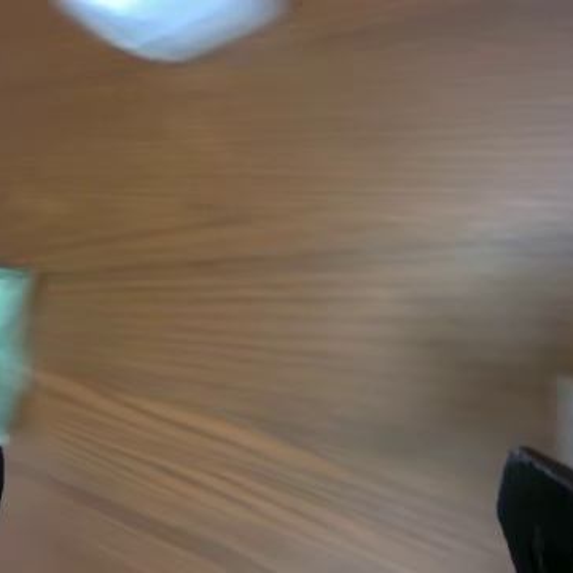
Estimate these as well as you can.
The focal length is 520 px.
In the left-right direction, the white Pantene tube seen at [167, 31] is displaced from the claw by 4.7cm left.
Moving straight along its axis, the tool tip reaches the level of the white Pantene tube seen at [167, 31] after 25.2cm.
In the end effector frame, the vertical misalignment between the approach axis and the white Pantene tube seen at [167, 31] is 8.1cm up.
